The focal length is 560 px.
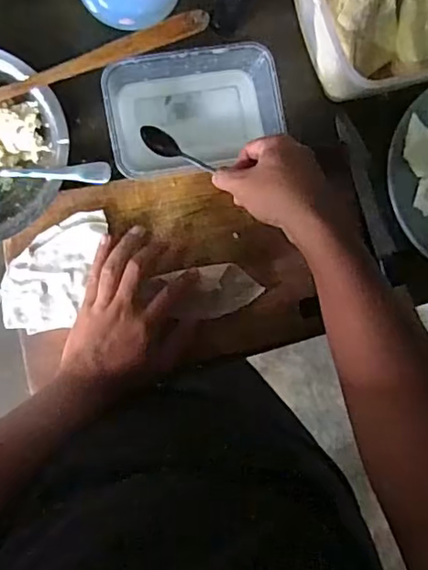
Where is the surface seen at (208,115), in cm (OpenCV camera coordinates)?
(-0.6, -17.5, 57.1)

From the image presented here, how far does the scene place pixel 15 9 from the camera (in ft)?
1.931

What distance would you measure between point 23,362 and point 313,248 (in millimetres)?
297

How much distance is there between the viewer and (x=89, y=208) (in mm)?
532

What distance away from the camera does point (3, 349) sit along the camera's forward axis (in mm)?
541

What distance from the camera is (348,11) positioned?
1.674 ft

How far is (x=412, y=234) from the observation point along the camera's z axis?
1.965 feet

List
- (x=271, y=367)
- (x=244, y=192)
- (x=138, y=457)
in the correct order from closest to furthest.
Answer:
(x=138, y=457)
(x=244, y=192)
(x=271, y=367)

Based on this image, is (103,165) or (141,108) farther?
(141,108)

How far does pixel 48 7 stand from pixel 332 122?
0.331 meters

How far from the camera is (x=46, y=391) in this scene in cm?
47.8

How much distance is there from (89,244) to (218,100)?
0.204 meters

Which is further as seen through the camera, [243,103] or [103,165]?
[243,103]

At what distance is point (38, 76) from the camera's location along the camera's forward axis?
50.1cm

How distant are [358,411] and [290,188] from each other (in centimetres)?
17.7

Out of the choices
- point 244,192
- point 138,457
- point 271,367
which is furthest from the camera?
point 271,367

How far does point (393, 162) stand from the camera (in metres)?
0.591

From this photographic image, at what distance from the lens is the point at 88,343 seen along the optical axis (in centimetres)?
50.3

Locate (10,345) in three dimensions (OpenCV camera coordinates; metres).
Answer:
(-0.199, 0.059, 0.540)

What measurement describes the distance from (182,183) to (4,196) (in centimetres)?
17.7

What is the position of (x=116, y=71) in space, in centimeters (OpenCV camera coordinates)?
(-9.5, -21.0, 53.4)

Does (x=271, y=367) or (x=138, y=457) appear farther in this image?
(x=271, y=367)

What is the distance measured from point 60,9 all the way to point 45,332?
345 millimetres
